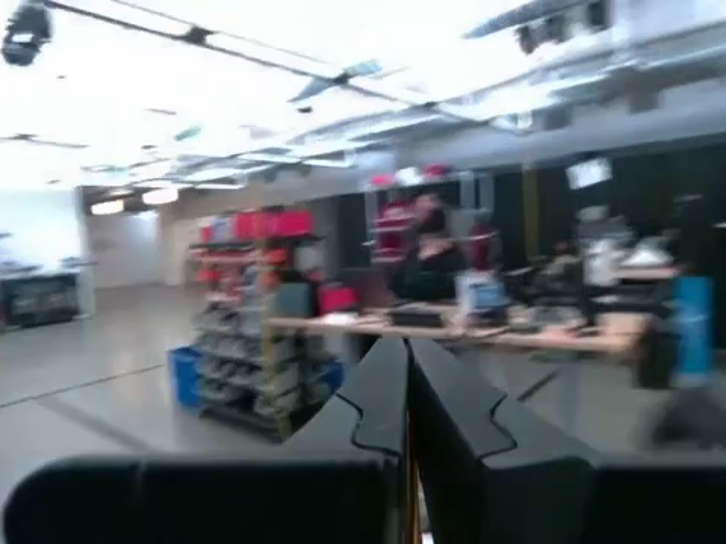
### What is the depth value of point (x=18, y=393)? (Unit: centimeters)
387 cm

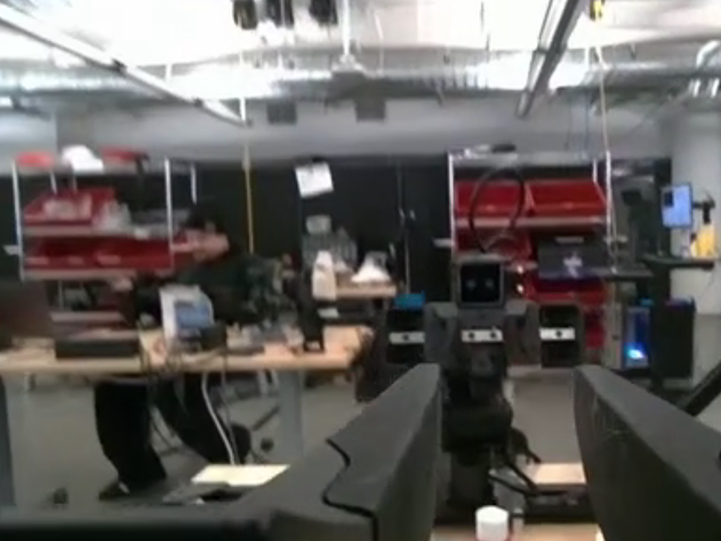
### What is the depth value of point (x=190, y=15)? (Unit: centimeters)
429 cm

